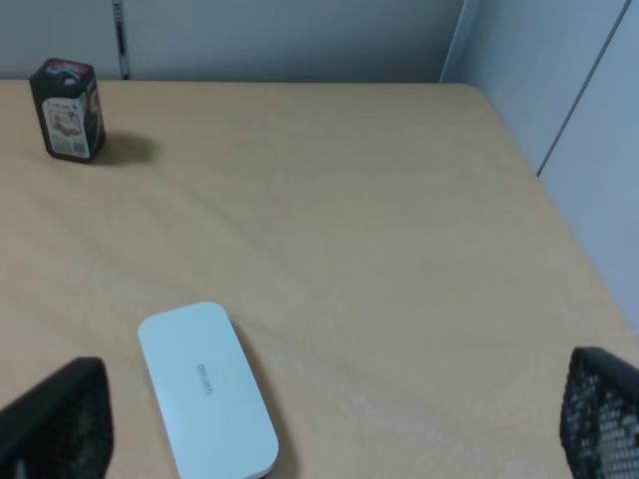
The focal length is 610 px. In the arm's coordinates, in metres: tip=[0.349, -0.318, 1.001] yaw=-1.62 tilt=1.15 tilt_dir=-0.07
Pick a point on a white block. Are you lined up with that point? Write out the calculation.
White block: at (207, 390)
Going straight down, the gripper lands: below the picture
Gap right in the picture ≈ -0.051 m
Gap up in the picture ≈ 0.130 m
Picture right, in the arm's axes = (cos(yaw), sin(yaw)) = (cos(-1.62), sin(-1.62)) = (-0.049, -0.999)
Picture up, in the arm's axes = (-sin(yaw), cos(yaw)) = (0.999, -0.049)
Move = gap right * picture right + gap up * picture up = -0.051 * (-0.049, -0.999) + 0.130 * (0.999, -0.049) = (0.132, 0.045) m
New position = tip + move = (0.349, -0.318) + (0.132, 0.045) = (0.481, -0.273) m
Distance to move = sqrt(0.132^2 + 0.045^2) = 0.139 m
Lined up (within 0.02 m)? 0.139 >= 0.02, so no
